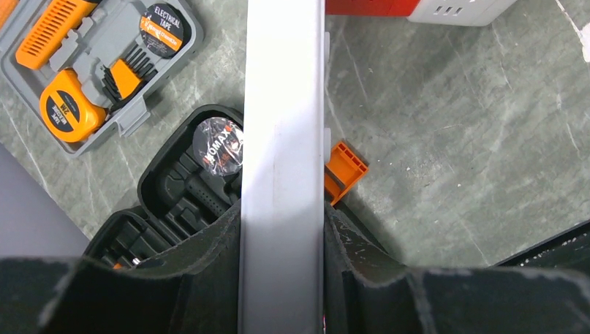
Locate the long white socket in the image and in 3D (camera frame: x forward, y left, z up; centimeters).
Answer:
(284,101), at (11.3, 0.4, 2.3)

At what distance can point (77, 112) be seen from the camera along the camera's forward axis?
0.307 meters

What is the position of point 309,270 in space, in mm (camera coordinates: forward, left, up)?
(108, -5, -35)

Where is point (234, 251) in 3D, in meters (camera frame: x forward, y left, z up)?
(0.103, 0.020, -0.027)

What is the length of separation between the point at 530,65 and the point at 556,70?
18mm

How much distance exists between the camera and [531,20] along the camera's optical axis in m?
0.222

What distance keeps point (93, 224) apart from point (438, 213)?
0.385 m

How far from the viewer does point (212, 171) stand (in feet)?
0.942

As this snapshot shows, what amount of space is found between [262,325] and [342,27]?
227 millimetres

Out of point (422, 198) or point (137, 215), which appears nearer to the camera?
point (422, 198)

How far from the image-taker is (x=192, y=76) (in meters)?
0.297

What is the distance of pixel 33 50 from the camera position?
12.00 inches

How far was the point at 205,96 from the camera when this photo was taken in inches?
11.79

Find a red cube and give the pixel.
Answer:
(364,1)

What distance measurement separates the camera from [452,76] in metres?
0.244

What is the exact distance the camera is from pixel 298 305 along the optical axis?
107 mm

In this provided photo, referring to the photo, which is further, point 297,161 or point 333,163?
point 333,163

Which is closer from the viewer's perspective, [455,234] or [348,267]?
[348,267]

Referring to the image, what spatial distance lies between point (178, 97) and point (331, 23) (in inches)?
6.28
